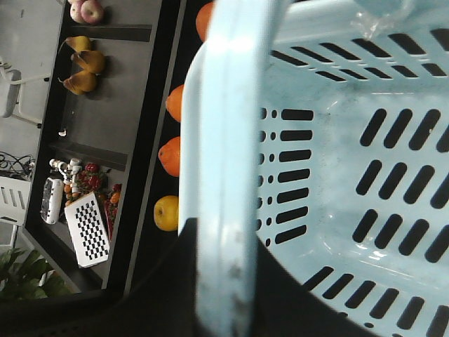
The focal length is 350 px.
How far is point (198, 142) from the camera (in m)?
0.205
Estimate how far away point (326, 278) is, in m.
0.284
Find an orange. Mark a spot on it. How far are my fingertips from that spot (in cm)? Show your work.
Where the fingertips would meet: pixel (217, 240), depth: about 12.0 cm
Orange: pixel (169, 154), depth: about 74.8 cm
Forward = object depth - fingertip depth = 74.8 - 12.0 = 62.8 cm
Right of the fingertips: about -10.2 cm
Down from the fingertips: about -2.9 cm
Total distance = sqrt(forward^2 + right^2 + down^2) = sqrt(62.8^2 + (-10.2)^2 + (-2.9)^2) = 63.7 cm
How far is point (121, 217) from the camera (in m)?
0.890
